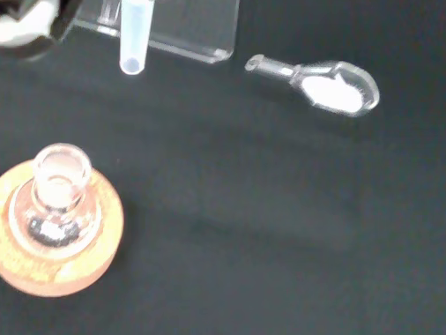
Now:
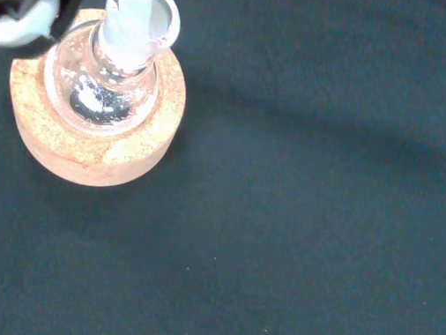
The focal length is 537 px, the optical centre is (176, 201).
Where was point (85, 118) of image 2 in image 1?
[42, 244]
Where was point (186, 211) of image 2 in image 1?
[126, 312]
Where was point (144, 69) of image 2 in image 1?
[85, 211]
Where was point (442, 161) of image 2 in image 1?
[337, 261]
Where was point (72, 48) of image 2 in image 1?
[30, 194]
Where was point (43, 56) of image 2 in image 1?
[8, 200]
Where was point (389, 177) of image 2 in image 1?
[293, 276]
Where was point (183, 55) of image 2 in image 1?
[124, 182]
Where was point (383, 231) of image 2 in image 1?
[290, 322]
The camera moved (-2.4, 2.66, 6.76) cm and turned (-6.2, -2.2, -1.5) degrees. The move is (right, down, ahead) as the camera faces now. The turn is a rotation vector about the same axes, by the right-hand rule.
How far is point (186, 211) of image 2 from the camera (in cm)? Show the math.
Same point in image 1: (126, 312)
Lens distortion: small
Corrected for the turn = (126, 312) rotated by (6.2, 2.2, 1.5) degrees = (145, 251)
Shift in x = 145 − 186 = -41 px
Pixels from centre = 145 − 176 = -31 px
Depth = (focal length × move right − pixels from centre × move ahead) / shift = (537 × (-2.4) − (-31) × 6.76) / (-41) = (-1288.8 − (-209.56)) / (-41) = -1079.24 / (-41) = 26.3 cm
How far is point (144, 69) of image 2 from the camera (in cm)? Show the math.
Same point in image 1: (85, 211)
Lens distortion: small
Corrected for the turn = (85, 211) rotated by (6.2, 2.2, 1.5) degrees = (106, 151)
Shift in y = 151 − 69 = 82 px
Pixels from centre = 151 − 201 = -50 px
Depth = (focal length × move down − pixels from centre × move ahead) / shift = (537 × 2.66 − (-50) × 6.76) / 82 = (1428.42 − (-338)) / 82 = 1766.42 / 82 = 21.5 cm
